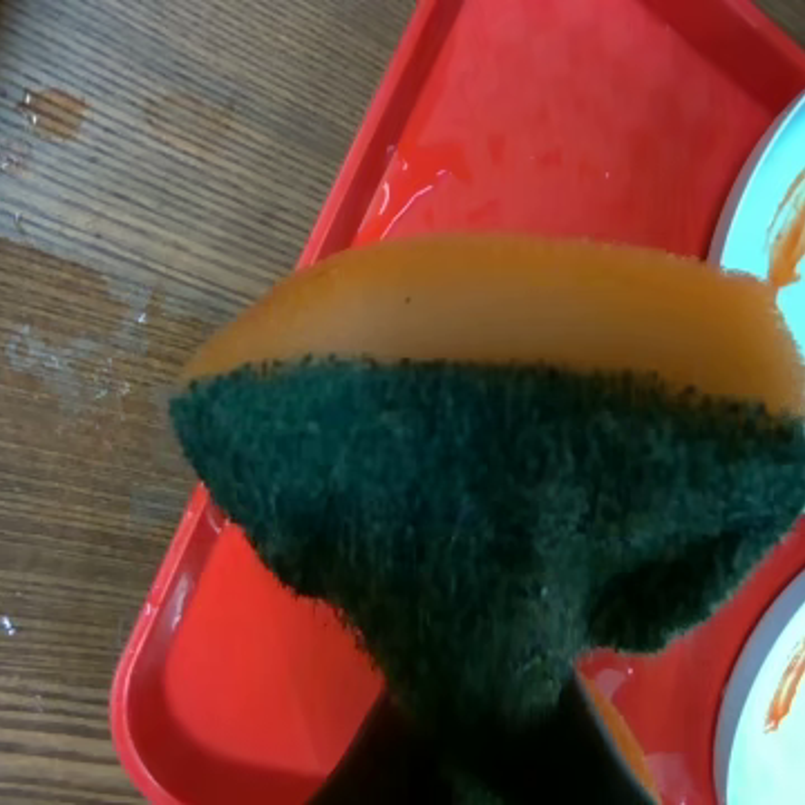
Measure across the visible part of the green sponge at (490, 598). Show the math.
Actual size: about 3.2 cm
Edges: (486, 726), (498, 364)
Size in the image = sqrt((498 - 486)^2 + (726 - 364)^2) = 362 px
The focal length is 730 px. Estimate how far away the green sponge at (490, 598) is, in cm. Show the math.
Depth = focal length * actual size / size in the image = 730 * 3.2 / 362 = 6.5 cm
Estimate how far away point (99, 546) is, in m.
0.200
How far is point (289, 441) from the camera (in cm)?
6.2
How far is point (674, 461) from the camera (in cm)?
6.1
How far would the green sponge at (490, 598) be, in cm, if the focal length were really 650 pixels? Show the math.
Depth = focal length * actual size / size in the image = 650 * 3.2 / 362 = 5.7 cm
